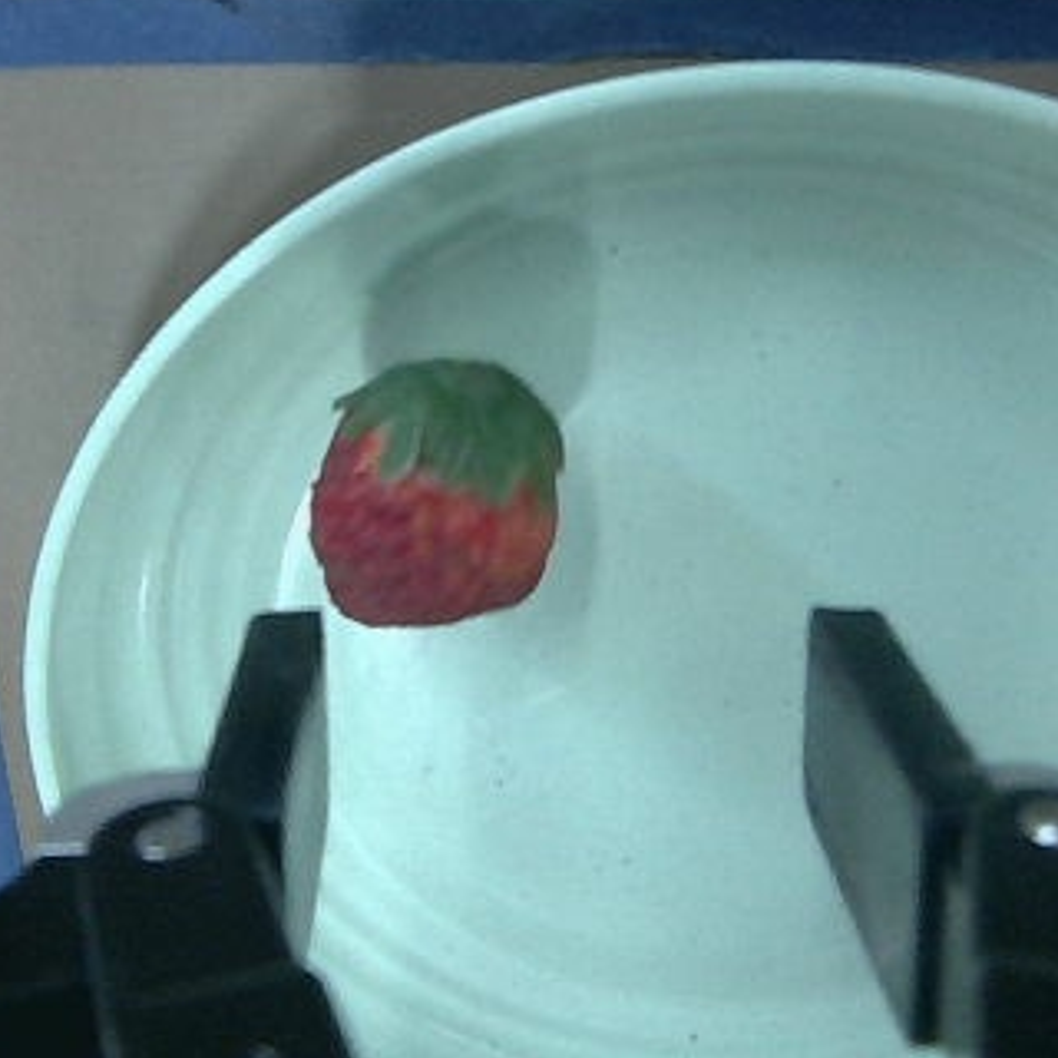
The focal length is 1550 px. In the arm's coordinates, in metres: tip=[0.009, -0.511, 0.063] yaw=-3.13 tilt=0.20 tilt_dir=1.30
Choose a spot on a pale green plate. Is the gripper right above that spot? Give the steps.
Pale green plate: at (937, 352)
Spot straight below the gripper: (574, 468)
Gap right in the image: about 0.047 m
Gap up in the image: about 0.014 m
Image right, in the arm's axes = (cos(yaw), sin(yaw)) = (cos(-3.13), sin(-3.13)) = (-1.000, -0.012)
Image up, in the arm's axes = (-sin(yaw), cos(yaw)) = (0.012, -1.000)
Move = gap right * image right + gap up * image up = 0.047 * (-1.000, -0.012) + 0.014 * (0.012, -1.000) = (-0.047, -0.015) m
Goal = tip + move = (0.009, -0.511) + (-0.047, -0.015) = (-0.038, -0.526) m
Distance to move = sqrt((-0.047)^2 + (-0.015)^2) = 0.049 m
Lined up (within 0.02 m)? 0.049 >= 0.02, so no
